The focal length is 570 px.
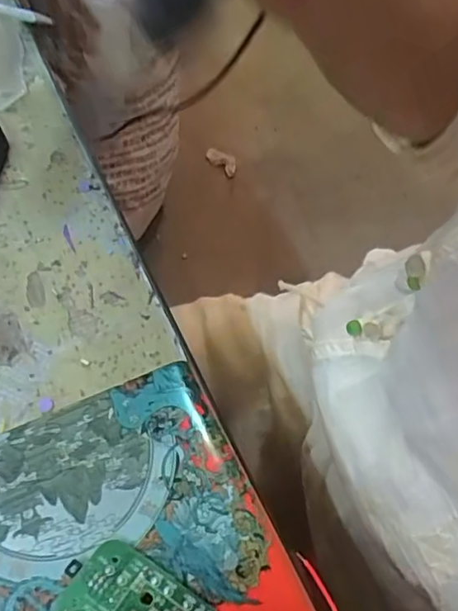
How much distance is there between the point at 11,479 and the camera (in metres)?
0.188

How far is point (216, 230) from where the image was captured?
4.192 ft

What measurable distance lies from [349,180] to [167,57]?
1.925ft

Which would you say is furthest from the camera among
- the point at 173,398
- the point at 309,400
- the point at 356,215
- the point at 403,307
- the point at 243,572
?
the point at 356,215

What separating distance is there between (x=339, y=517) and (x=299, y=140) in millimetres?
1047

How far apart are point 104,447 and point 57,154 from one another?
10.23 inches

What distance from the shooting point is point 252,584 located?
0.586 ft

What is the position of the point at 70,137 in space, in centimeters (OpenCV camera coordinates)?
(-11.2, -11.8, 40.0)

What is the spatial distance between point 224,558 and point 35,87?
37.5 cm

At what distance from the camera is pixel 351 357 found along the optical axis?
13.93 inches

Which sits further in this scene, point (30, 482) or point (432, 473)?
point (432, 473)

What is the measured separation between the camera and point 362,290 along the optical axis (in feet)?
1.221

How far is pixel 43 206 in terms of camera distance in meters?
0.368

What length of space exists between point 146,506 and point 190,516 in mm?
15

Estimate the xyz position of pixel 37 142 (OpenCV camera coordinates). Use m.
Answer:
(-0.134, -0.114, 0.394)

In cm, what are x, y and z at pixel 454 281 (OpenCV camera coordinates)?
(9.1, -0.9, 23.7)

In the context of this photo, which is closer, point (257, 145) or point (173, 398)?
point (173, 398)

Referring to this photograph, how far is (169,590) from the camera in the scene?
6.76 inches

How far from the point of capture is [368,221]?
1.382 m

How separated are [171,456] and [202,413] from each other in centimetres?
2.0

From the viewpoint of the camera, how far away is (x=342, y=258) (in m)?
1.366

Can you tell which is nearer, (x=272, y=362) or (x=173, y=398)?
(x=173, y=398)

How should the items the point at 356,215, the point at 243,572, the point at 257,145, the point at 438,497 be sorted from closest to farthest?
the point at 243,572
the point at 438,497
the point at 257,145
the point at 356,215
